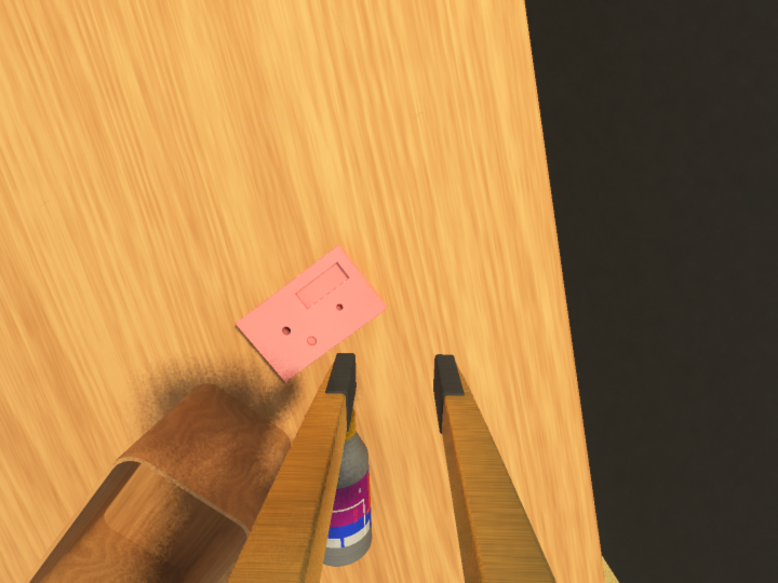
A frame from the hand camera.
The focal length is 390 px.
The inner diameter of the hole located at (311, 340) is 0.7 cm.
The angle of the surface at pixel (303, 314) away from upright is 89°.
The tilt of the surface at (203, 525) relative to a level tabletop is 0°.
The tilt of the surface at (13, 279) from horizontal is 0°.
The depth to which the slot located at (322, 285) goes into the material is 0.4 cm.
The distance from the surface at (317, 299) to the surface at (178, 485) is 13.0 cm.
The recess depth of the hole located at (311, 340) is 0.3 cm.
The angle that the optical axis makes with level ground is 79°.
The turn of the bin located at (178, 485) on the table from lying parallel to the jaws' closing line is 52°.
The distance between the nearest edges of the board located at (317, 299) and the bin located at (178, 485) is 4.0 cm.
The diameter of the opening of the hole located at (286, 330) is 0.6 cm.
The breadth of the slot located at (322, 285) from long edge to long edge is 1.3 cm.
